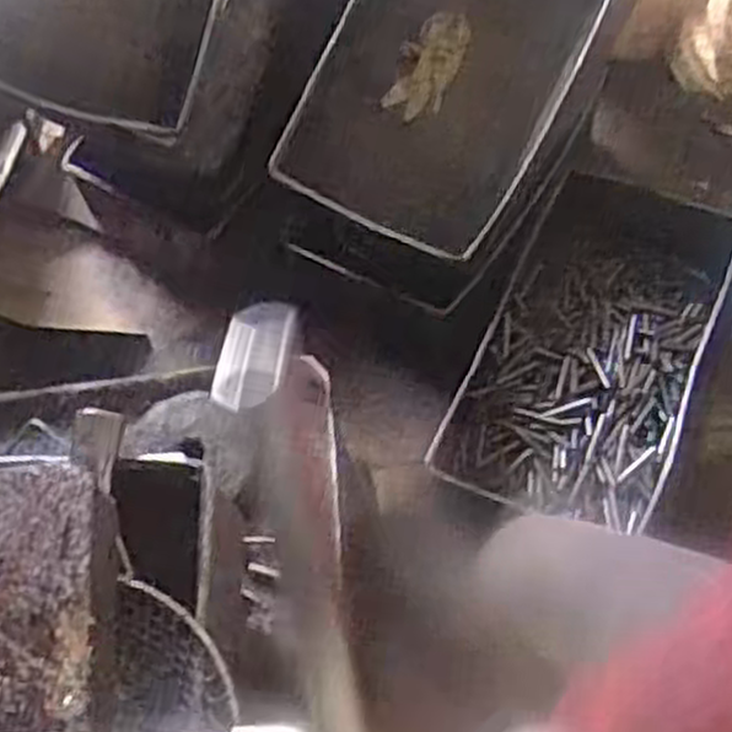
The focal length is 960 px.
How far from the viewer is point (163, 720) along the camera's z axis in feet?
2.587

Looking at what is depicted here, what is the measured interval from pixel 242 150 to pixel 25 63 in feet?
1.426

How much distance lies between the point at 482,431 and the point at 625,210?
461mm

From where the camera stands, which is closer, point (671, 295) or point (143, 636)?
point (143, 636)

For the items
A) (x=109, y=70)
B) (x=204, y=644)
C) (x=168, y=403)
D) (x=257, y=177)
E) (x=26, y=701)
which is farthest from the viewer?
(x=109, y=70)

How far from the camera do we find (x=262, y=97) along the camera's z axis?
1626 millimetres

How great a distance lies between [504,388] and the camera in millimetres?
1514

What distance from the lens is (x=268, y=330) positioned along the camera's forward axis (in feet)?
0.963

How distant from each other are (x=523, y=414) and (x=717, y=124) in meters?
0.746

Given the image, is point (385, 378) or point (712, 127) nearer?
point (385, 378)

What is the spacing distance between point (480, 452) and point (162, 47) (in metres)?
0.973

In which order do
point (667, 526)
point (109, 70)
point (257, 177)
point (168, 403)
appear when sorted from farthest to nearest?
1. point (109, 70)
2. point (257, 177)
3. point (667, 526)
4. point (168, 403)

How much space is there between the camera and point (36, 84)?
1.779 meters

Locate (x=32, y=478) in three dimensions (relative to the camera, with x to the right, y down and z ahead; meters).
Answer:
(-0.173, 0.059, 0.526)

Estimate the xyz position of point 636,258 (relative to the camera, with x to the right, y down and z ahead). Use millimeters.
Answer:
(463, -183, 1607)

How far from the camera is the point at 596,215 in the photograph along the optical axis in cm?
160.3

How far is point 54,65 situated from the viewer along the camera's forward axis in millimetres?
1774

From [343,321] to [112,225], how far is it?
0.460 m

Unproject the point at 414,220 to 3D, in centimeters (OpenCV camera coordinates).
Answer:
(8.5, -24.7, 163.6)

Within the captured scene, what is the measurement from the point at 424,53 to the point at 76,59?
2.155ft

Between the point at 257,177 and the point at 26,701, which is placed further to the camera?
the point at 257,177

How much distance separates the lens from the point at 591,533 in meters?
0.767

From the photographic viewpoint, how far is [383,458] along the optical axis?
1595 millimetres
